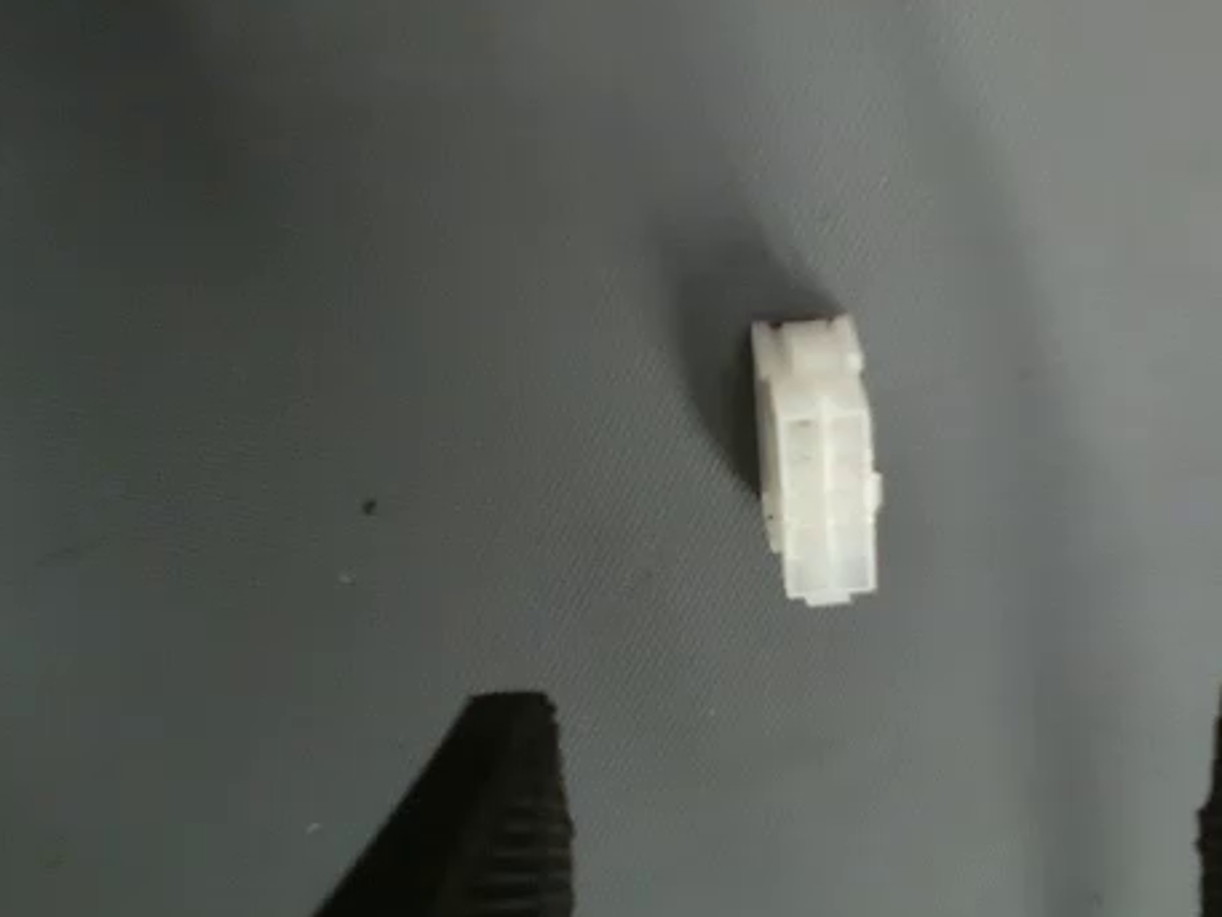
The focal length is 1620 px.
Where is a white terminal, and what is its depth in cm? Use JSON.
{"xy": [814, 407], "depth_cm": 17.2}
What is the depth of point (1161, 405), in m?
0.199
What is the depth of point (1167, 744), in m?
0.217
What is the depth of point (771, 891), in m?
0.132
